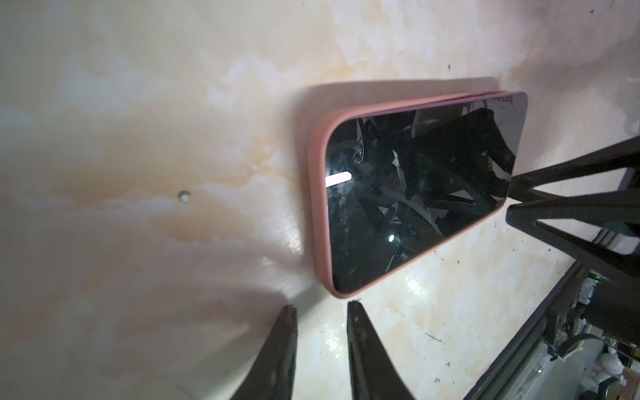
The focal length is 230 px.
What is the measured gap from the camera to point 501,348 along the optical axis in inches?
9.35

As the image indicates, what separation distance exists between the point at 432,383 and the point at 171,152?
0.716 feet

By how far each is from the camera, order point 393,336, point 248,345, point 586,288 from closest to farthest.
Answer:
point 248,345 → point 393,336 → point 586,288

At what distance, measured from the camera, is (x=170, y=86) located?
0.06m

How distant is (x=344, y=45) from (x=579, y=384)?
808 millimetres

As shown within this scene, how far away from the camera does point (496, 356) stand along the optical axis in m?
0.23

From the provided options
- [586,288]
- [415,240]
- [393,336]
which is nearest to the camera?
[415,240]

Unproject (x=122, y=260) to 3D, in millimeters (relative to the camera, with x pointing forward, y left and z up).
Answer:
(66, 56, -16)

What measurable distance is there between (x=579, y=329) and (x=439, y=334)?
12.33 inches

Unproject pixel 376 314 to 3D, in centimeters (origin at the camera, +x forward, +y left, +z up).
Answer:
(12.9, -3.1, -5.8)

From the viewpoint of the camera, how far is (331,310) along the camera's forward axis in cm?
11.1

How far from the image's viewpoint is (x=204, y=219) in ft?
0.25

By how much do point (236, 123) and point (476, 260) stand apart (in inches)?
7.49

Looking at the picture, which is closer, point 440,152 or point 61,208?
point 61,208

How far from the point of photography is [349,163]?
0.08m

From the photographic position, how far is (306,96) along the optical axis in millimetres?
84

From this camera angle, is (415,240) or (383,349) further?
(415,240)

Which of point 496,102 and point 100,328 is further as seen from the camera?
point 496,102

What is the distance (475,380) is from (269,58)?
29.2 cm

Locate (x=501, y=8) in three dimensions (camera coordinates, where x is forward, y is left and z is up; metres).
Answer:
(0.133, -0.110, 0.109)

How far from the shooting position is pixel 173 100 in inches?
2.53

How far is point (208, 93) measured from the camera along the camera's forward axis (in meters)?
0.07

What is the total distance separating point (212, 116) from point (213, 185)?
2.0 centimetres
